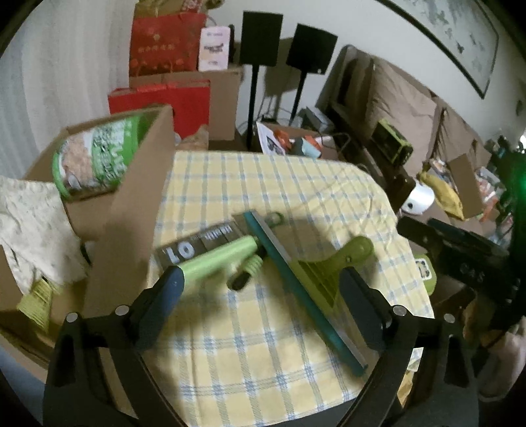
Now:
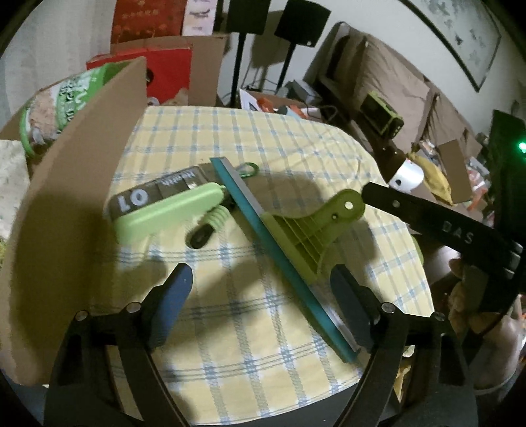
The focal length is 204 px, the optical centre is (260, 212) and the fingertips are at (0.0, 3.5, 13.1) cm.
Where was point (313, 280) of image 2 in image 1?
[330, 312]
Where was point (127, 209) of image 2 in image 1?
[176, 260]
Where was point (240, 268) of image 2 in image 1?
[272, 305]
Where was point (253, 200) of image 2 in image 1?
[280, 248]
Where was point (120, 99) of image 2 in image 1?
[156, 155]
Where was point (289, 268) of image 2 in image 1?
[311, 304]
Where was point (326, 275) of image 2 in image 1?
[341, 308]
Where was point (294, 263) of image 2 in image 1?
[314, 299]
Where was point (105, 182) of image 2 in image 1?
[150, 233]
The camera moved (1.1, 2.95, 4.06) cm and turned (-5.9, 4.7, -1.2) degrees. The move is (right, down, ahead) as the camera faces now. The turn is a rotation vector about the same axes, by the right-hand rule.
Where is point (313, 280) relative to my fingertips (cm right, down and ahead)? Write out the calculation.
In image 1: (330, 312)
Lens distortion: too large to triangulate
Estimated depth ~ 15.9 cm
Right of the camera ~ 4.4 cm
Down from the camera ~ 5.7 cm
From the fingertips = (right, down, depth) - fingertips = (4.4, 5.7, 15.9) - (0.0, 3.5, 13.1) = (4.4, 2.2, 2.8) cm
Would closing now pinch that exact spot? no
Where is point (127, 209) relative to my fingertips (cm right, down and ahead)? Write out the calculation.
In image 1: (176, 260)
Lens distortion: too large to triangulate
Estimated depth ~ 14.2 cm
Right of the camera ~ -11.0 cm
Down from the camera ~ -0.2 cm
From the fingertips = (right, down, depth) - fingertips = (-11.0, -0.2, 14.2) - (0.0, 3.5, 13.1) = (-11.0, -3.7, 1.1) cm
Would closing now pinch that exact spot? no
